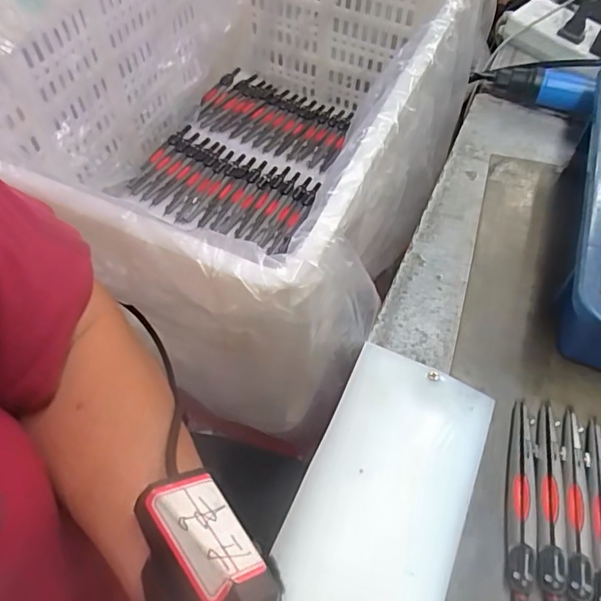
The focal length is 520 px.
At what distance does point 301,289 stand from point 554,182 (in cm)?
31.2

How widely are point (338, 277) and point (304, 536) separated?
0.14 m

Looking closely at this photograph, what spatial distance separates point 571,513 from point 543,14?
0.51 meters

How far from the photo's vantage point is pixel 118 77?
573 millimetres

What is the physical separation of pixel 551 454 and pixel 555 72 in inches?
14.67

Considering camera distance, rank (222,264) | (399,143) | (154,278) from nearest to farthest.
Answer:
(222,264) < (154,278) < (399,143)

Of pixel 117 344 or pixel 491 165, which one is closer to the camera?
pixel 117 344

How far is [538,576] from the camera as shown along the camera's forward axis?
11.31 inches

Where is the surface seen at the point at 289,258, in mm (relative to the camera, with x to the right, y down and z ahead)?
(-6, -24, 286)

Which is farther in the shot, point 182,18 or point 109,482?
point 182,18

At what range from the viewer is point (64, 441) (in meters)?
0.26

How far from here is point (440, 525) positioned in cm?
30.4

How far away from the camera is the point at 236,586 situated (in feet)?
0.66

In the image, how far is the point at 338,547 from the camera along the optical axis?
29.3cm

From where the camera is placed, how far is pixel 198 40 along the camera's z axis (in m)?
0.64

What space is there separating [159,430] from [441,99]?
344 millimetres

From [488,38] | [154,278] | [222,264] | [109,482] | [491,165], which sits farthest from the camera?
[488,38]

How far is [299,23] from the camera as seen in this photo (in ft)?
2.14

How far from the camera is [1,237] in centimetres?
23.3

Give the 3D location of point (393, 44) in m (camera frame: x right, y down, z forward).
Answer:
(0.116, -0.319, 0.626)

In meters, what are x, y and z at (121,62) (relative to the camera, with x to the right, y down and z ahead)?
(-0.193, -0.260, 0.567)

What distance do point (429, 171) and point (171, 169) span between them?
335mm
